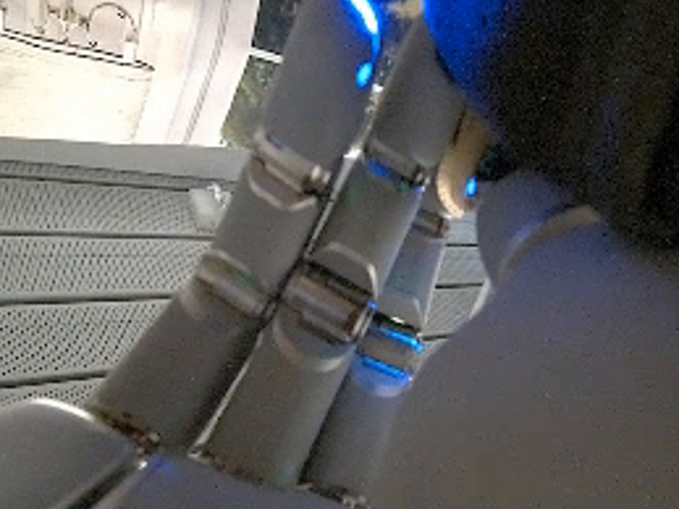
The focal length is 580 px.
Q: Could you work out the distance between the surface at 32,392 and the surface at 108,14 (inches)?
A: I'd say 34.4 in.
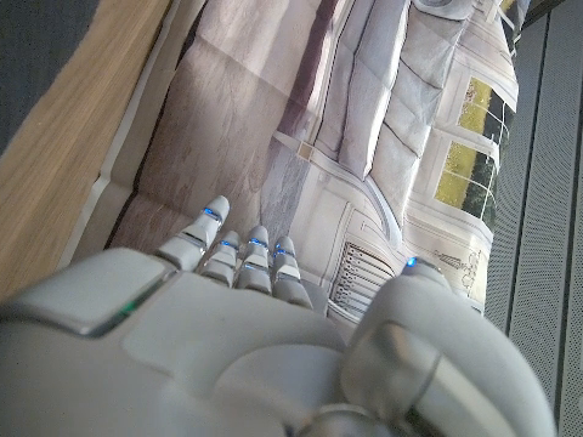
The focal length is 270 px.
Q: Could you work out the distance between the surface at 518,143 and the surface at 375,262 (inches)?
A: I'd say 62.7 in.
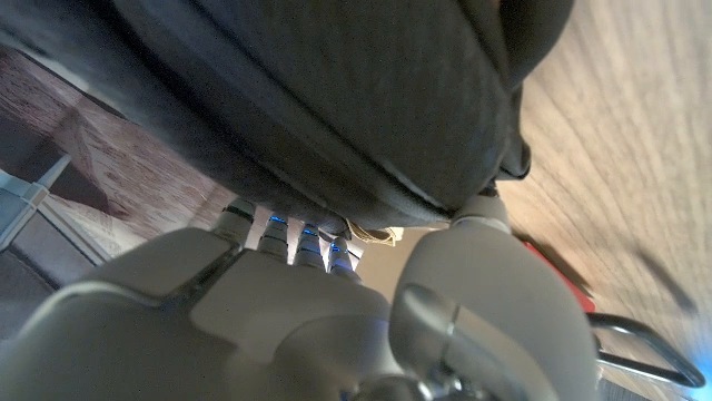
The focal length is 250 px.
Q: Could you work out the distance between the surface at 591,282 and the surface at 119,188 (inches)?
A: I'd say 24.0 in.
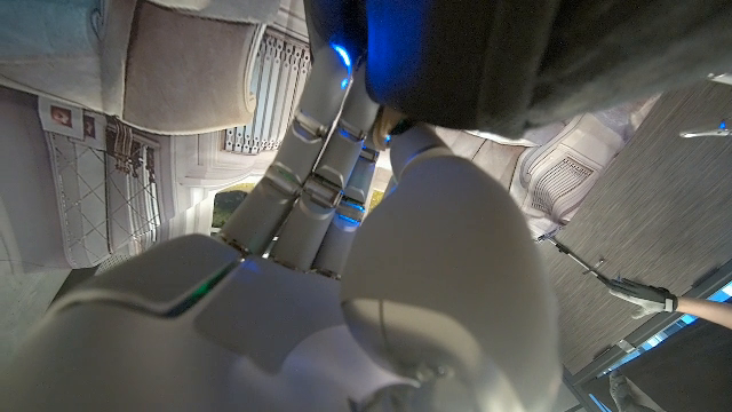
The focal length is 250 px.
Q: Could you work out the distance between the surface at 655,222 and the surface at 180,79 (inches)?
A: I'd say 87.8 in.
